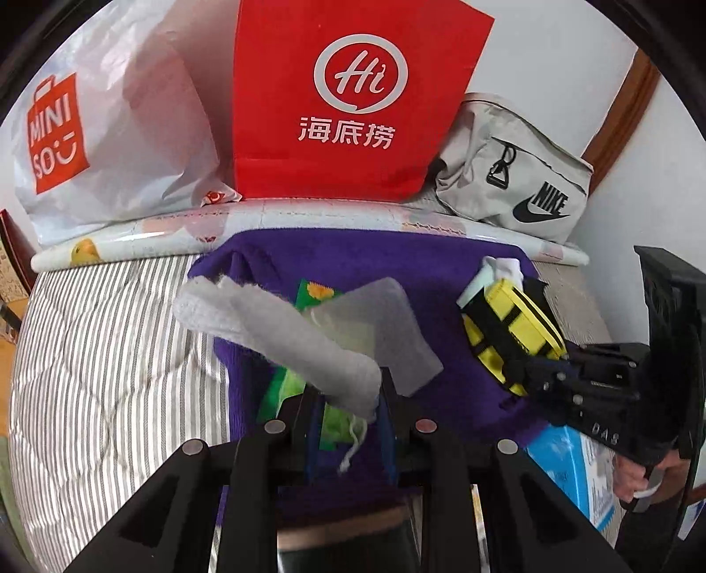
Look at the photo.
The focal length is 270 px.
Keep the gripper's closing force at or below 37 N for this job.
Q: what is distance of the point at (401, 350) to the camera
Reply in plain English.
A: It's roughly 19 centimeters from the lens.
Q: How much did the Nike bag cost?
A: The photo can't show its price
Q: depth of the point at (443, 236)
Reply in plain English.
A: Its depth is about 26 centimeters.
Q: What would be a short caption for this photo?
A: Gripper holding a rolled white cloth
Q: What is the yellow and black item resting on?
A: It is resting on the purple cloth.
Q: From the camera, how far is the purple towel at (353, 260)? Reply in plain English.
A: Approximately 24 centimeters.
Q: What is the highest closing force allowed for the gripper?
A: 37 N
